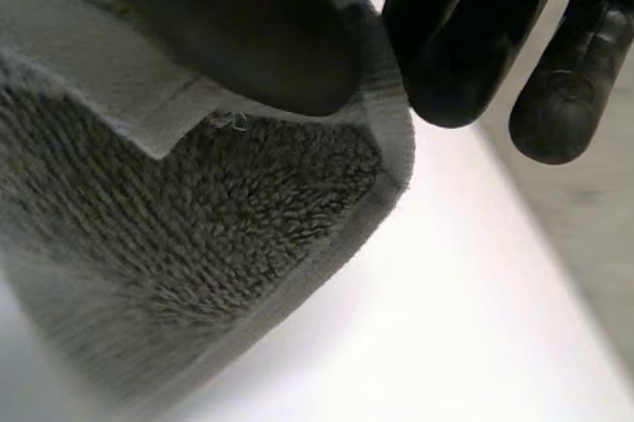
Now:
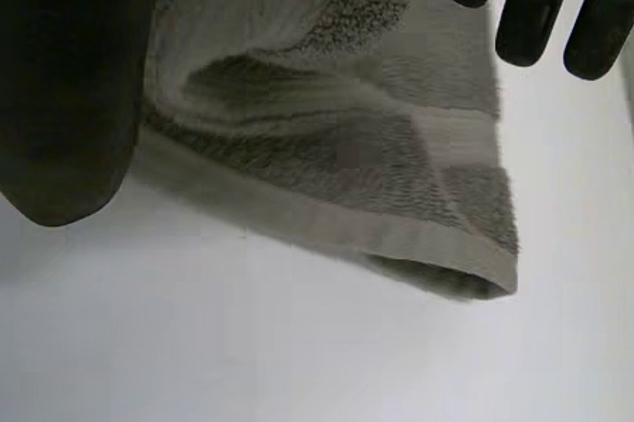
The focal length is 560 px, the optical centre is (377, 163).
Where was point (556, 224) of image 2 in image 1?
[468, 313]
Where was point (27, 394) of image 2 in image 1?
out of view
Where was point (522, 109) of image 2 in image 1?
[399, 220]
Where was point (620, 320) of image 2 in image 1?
[557, 369]
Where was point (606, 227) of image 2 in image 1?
[512, 286]
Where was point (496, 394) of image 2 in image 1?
out of view
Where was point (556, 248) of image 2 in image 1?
[476, 337]
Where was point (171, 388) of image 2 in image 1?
out of view
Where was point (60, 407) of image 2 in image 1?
out of view
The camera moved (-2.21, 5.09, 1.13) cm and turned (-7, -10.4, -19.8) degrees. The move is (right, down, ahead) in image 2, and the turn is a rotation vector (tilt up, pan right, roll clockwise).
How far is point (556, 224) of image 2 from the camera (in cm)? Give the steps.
Same point in image 1: (468, 313)
Lens distortion: small
Without the rotation = (468, 313) rotated by (7, 10.4, 19.8) degrees = (524, 287)
Parallax in y = 287 - 224 = 63 px
Pixels from centre = 287 - 163 = 124 px
Depth = (focal length * move down - pixels from centre * move ahead) / parallax = (560 * 5.09 - 124 * 1.13) / 63 = (2850.4 - 140.12) / 63 = 2710.28 / 63 = 43.0 cm
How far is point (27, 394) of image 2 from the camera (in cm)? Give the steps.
Same point in image 1: out of view, so can't triangulate
Estimated depth ~ 15.7 cm
